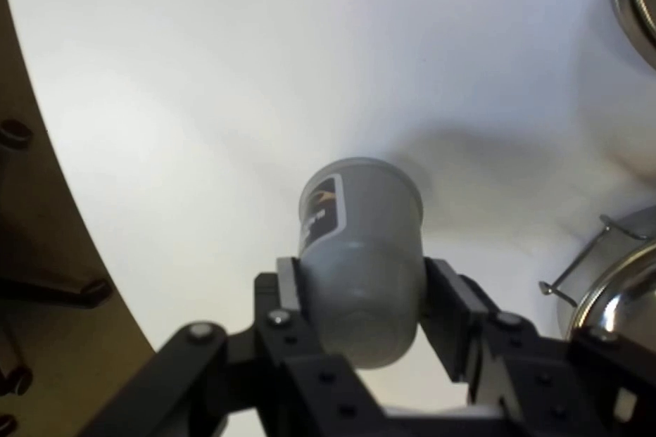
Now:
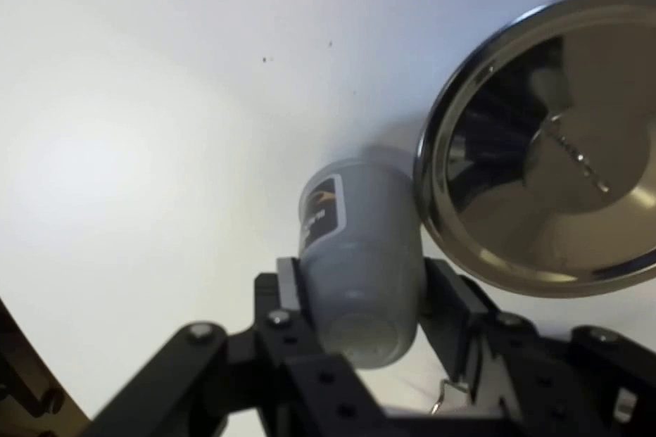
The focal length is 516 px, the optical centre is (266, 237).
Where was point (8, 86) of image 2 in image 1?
out of view
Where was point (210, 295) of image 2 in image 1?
[299, 135]
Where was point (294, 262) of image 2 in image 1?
on the gripper
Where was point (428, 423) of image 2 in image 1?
on the gripper
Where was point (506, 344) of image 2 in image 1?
on the gripper
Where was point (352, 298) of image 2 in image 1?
moved
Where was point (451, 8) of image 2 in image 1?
out of view
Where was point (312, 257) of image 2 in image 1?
moved
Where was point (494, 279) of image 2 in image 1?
out of view
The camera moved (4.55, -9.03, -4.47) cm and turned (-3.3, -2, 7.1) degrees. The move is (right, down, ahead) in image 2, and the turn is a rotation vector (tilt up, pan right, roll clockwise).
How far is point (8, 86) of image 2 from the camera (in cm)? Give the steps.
Same point in image 1: out of view, so can't triangulate
Estimated depth ≈ 23.9 cm
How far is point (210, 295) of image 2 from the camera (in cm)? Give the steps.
Same point in image 1: (299, 135)
Lens distortion: small
With the camera's turn undone = (299, 135) rotated by (3.3, 2, -7.1) degrees = (303, 99)
Disparity in y = 99 − 295 = -196 px
Pixels from centre = 99 − 237 = -138 px
Depth = (focal length × move down − pixels from centre × move ahead) / disparity = (516 × (-9.03) − (-138) × (-4.47)) / (-196) = (-4659.48 − 616.86) / (-196) = -5276.34 / (-196) = 26.9 cm
